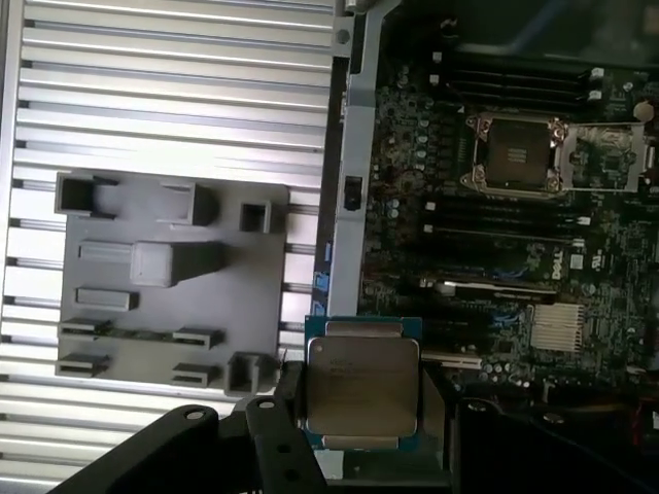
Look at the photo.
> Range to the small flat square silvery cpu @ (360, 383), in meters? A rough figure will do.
Depth: 0.16m.
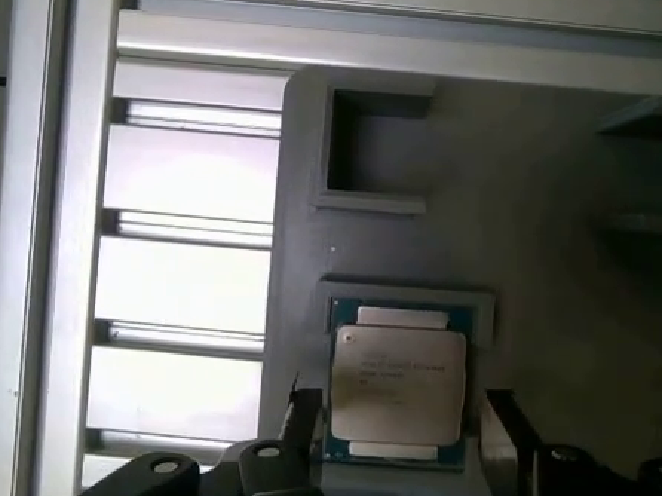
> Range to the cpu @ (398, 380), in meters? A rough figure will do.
Depth: 0.19m.
